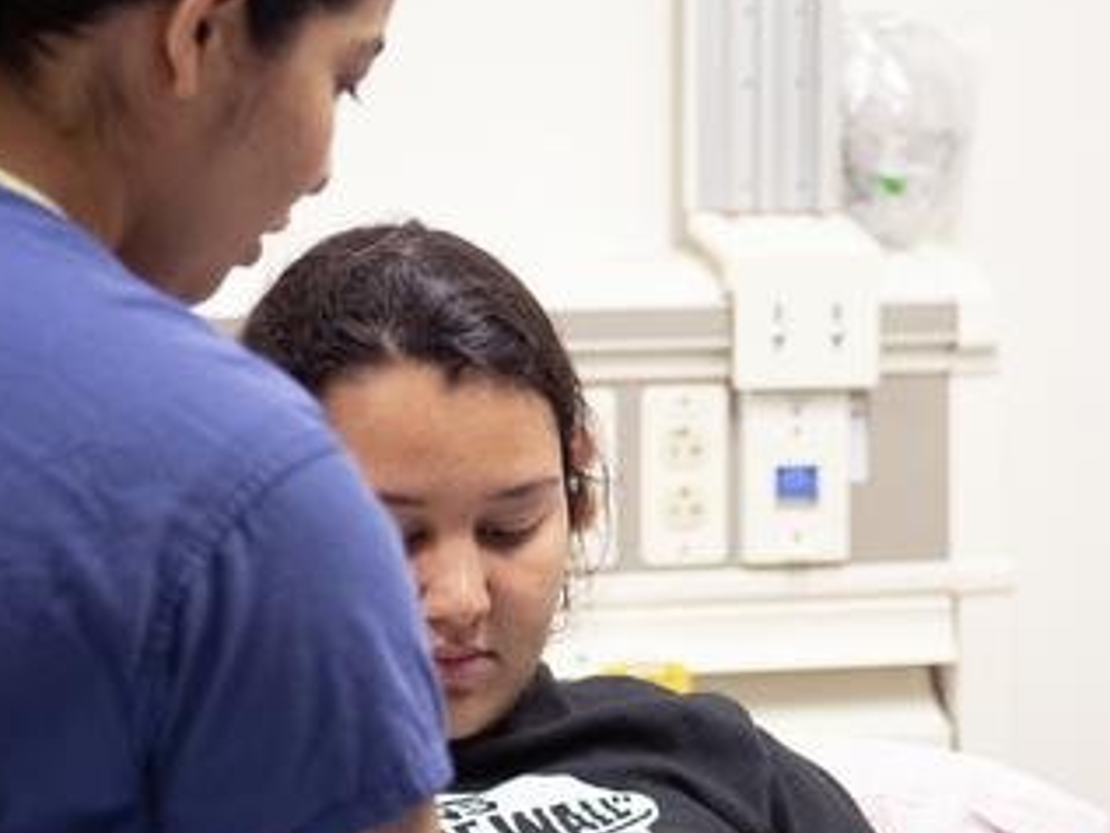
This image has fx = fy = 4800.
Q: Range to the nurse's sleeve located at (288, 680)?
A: around 1.59 m
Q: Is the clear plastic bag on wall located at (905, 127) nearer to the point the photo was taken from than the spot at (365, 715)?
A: no
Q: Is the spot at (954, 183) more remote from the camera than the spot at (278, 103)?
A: yes
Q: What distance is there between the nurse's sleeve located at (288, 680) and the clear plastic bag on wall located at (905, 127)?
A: around 1.65 m
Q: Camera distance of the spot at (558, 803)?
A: around 2.31 m
